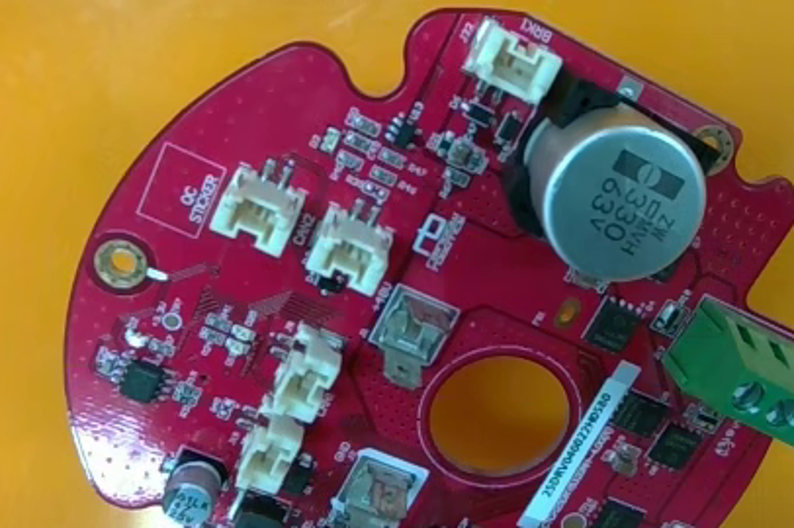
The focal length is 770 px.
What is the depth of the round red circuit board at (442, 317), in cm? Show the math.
True size ≈ 8.9 cm
Edges: (68, 341), (743, 298)
Apparent size = √((743 - 68)² + (341 - 298)²) = 676 px
Distance from the camera = focal length · true size / apparent size = 770 · 8.9 / 676 = 10.1 cm
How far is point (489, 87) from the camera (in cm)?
9.0
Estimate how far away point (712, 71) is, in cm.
11.1
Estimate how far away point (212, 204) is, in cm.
9.5
